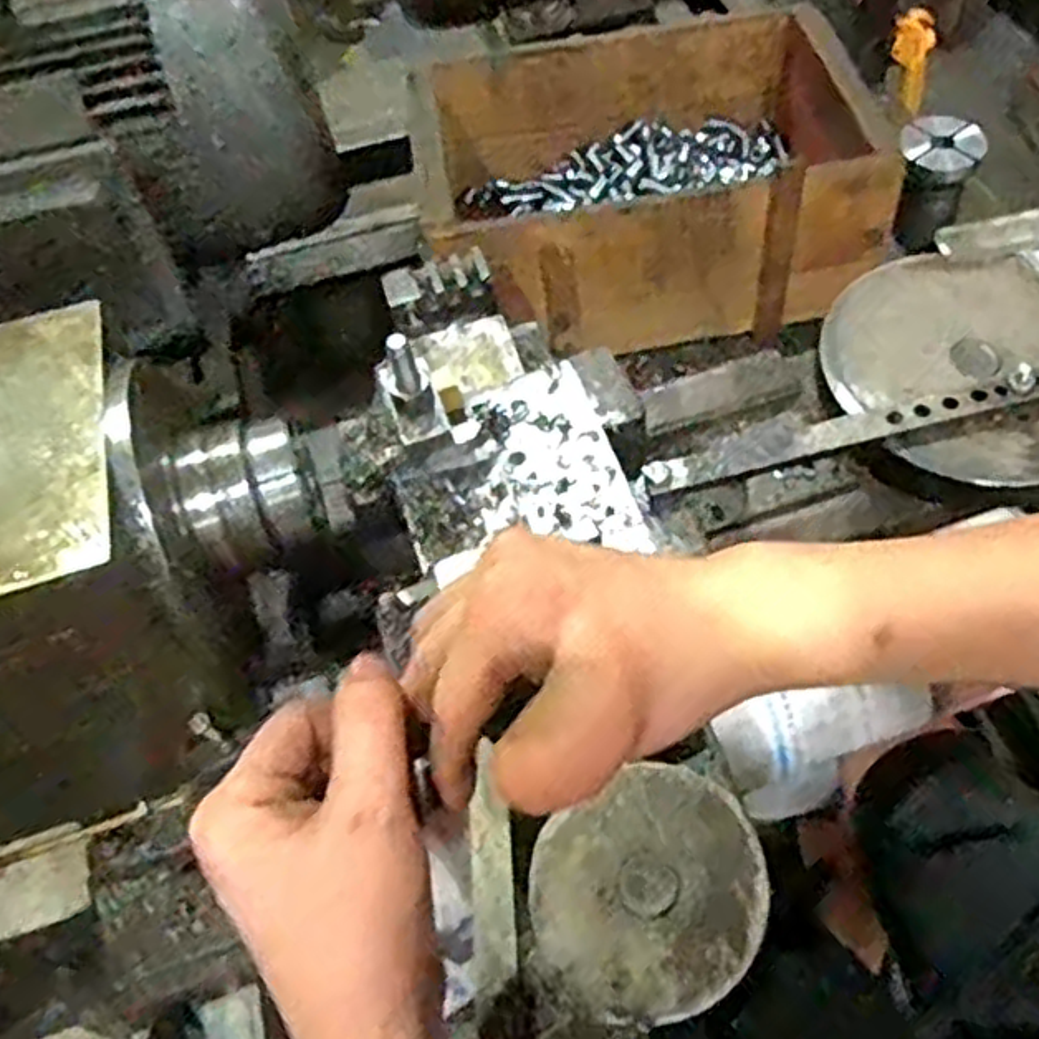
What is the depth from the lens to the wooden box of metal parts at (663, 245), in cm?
81.8
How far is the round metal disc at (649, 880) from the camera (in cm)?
40.5
